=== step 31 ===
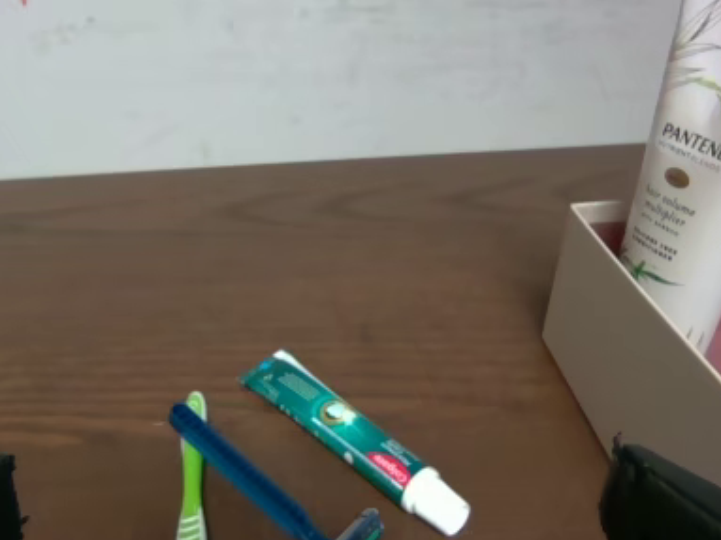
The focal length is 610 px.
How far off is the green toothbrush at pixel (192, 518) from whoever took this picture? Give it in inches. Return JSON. {"estimate_in": 10.0}
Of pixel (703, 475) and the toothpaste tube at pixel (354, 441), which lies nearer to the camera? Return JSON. {"estimate": "pixel (703, 475)"}
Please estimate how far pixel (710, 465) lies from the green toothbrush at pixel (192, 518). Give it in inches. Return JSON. {"estimate_in": 7.8}
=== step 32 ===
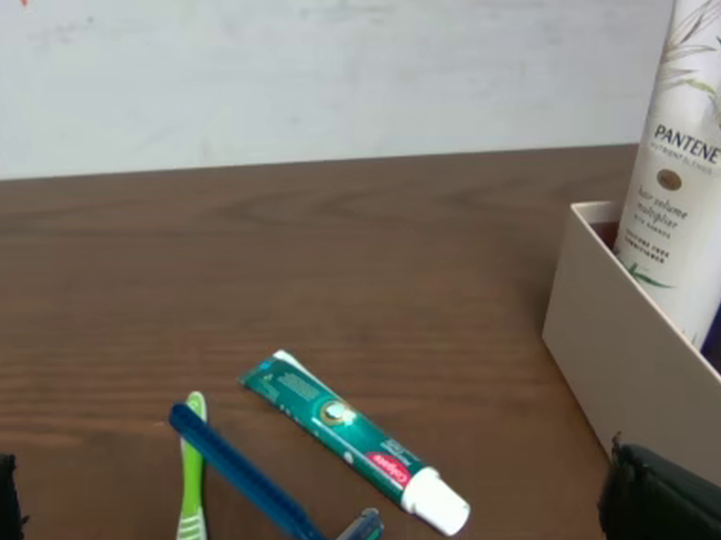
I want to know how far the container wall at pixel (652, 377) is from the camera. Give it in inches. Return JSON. {"estimate_in": 10.3}
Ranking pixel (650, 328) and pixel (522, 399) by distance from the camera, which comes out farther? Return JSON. {"estimate": "pixel (522, 399)"}
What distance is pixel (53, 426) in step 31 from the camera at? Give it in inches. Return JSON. {"estimate_in": 12.3}
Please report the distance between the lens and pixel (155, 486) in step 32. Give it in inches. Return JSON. {"estimate_in": 11.3}
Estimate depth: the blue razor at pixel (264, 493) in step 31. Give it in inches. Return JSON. {"estimate_in": 10.7}
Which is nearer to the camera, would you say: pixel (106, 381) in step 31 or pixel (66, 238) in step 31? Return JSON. {"estimate": "pixel (106, 381) in step 31"}
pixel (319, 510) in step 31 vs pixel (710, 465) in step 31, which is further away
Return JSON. {"estimate": "pixel (319, 510) in step 31"}
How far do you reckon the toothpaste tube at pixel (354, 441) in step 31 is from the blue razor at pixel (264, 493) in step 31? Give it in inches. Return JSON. {"estimate_in": 1.9}
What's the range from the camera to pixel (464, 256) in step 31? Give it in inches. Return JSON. {"estimate_in": 18.2}
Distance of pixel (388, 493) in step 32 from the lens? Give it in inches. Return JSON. {"estimate_in": 11.0}
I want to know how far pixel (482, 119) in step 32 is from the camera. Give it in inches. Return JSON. {"estimate_in": 24.2}
